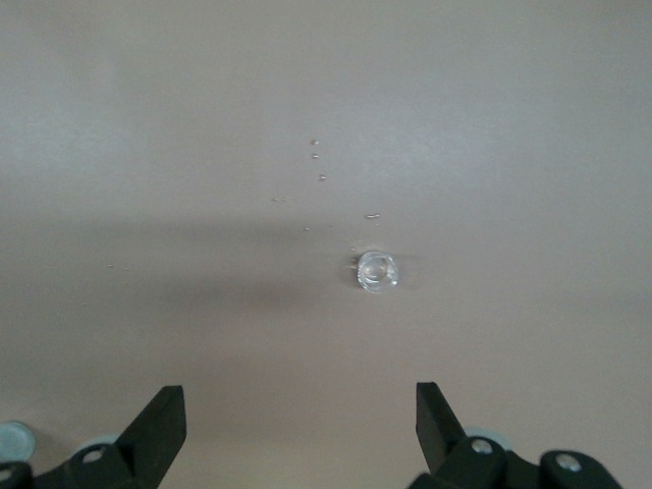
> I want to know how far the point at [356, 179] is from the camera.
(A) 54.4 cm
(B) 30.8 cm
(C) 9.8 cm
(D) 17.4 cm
A
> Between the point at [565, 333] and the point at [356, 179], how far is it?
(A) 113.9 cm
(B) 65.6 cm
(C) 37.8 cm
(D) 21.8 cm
C
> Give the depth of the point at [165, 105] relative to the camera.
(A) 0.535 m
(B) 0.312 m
A
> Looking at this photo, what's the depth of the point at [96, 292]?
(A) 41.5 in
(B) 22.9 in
B
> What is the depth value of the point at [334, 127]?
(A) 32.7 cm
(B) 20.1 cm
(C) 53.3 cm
C
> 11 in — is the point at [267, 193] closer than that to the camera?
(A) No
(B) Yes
A
